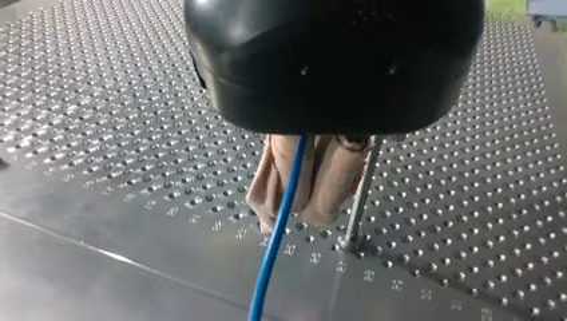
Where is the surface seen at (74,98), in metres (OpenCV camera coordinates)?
(-0.230, -0.080, 0.439)

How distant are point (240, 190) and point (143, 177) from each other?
0.277ft

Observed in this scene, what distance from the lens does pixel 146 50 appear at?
53.5cm

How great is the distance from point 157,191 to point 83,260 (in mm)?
78

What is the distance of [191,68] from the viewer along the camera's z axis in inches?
19.86

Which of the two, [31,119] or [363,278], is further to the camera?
[31,119]

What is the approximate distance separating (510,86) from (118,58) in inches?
19.58

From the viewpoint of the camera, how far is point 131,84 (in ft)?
1.529

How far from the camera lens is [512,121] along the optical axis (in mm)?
456

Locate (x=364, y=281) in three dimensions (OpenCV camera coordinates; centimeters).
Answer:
(5.3, 7.6, 28.5)

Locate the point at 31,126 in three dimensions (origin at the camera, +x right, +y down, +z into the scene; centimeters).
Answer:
(-25.0, -4.5, 39.7)

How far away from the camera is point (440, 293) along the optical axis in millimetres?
281

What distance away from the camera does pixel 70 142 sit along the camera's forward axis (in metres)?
0.382

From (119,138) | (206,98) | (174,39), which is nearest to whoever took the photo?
(119,138)

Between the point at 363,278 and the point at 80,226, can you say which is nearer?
the point at 363,278

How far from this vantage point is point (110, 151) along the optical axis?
0.375 meters

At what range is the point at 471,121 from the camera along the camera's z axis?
1.478 feet

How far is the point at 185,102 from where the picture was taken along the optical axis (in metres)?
0.447

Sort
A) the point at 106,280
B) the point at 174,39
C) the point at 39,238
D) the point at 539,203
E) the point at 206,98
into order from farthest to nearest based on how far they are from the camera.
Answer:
the point at 174,39 → the point at 206,98 → the point at 539,203 → the point at 39,238 → the point at 106,280

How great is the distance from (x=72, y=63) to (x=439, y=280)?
471mm

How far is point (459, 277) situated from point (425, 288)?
0.028 metres

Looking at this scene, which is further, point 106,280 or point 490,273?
point 490,273

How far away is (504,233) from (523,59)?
0.370 m
